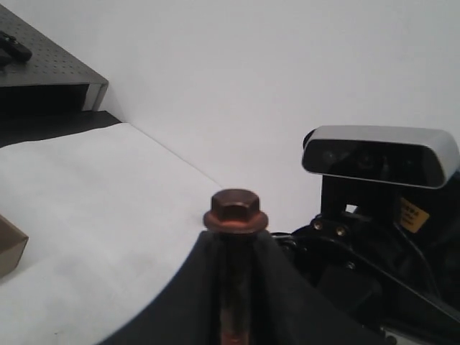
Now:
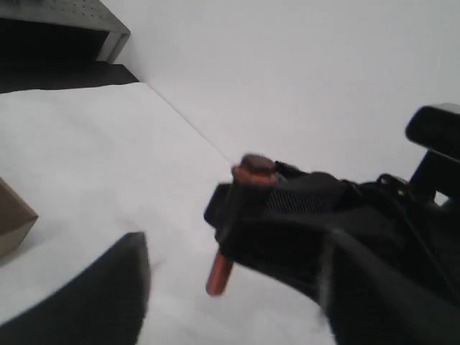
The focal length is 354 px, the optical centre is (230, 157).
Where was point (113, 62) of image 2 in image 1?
[98, 109]
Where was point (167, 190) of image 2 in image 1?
[150, 211]
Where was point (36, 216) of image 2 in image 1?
[26, 237]
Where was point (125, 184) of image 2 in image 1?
[110, 210]
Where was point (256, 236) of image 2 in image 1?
moved
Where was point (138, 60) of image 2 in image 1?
[119, 104]
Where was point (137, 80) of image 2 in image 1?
[120, 121]
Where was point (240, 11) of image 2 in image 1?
[197, 48]
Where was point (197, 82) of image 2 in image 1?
[172, 114]
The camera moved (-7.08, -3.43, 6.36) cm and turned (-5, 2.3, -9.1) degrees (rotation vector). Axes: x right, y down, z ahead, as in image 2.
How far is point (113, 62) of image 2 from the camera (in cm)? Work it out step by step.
Match in image 1: (98, 109)
Lens distortion: small
With the camera's turn undone = (98, 109) rotated by (5, -2.3, 9.1) degrees = (91, 54)
Shift in x = 91 - 113 = -22 px
Pixels from centre = 91 - 230 = -139 px
Depth = (focal length × move right - pixels from centre × move ahead) / shift = (354 × (-7.08) - (-139) × 6.36) / (-22) = (-2506.32 - (-884.04)) / (-22) = -1622.28 / (-22) = 73.7 cm
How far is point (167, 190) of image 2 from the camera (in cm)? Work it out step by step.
Match in image 1: (150, 211)
Lens distortion: small
With the camera's turn undone = (150, 211) rotated by (5, -2.3, 9.1) degrees = (131, 166)
Shift in x = 131 - 167 = -36 px
Pixels from centre = 131 - 230 = -99 px
Depth = (focal length × move right - pixels from centre × move ahead) / shift = (354 × (-7.08) - (-99) × 6.36) / (-36) = (-2506.32 - (-629.64)) / (-36) = -1876.68 / (-36) = 52.1 cm
